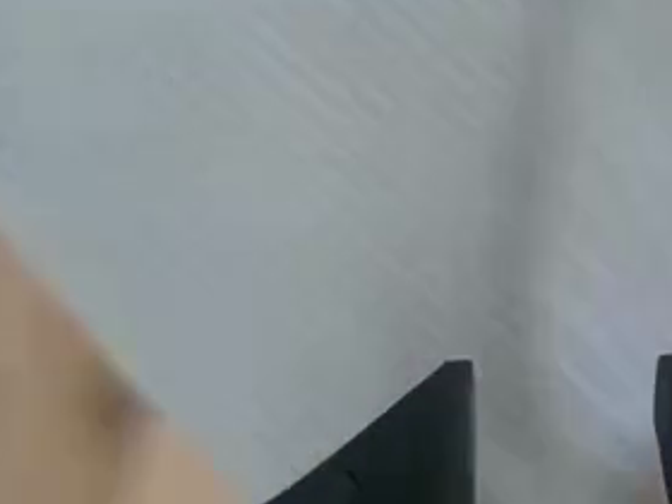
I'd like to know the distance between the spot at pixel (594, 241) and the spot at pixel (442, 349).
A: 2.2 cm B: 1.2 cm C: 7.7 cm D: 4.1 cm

D

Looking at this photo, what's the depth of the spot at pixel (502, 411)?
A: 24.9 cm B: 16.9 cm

B

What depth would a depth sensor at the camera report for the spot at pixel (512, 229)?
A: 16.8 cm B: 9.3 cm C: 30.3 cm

A

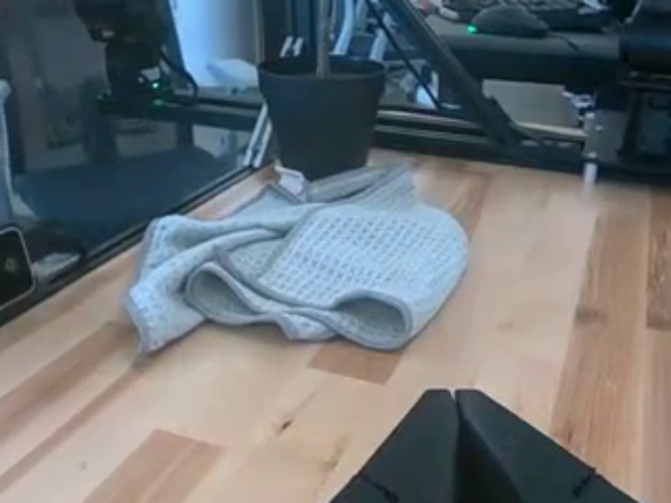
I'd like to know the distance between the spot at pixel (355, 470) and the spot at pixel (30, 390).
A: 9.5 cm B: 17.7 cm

B

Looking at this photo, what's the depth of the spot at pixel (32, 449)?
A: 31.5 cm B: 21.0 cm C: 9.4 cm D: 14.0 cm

A

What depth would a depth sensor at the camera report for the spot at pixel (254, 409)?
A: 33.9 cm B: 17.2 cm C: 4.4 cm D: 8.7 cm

A

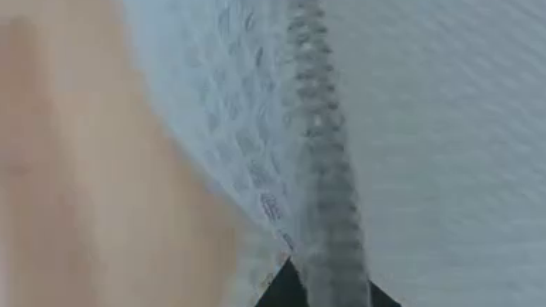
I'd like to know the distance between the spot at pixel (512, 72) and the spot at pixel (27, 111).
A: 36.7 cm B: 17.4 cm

B

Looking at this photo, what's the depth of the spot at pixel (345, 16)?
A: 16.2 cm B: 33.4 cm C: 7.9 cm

A

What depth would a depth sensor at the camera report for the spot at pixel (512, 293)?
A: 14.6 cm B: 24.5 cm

A

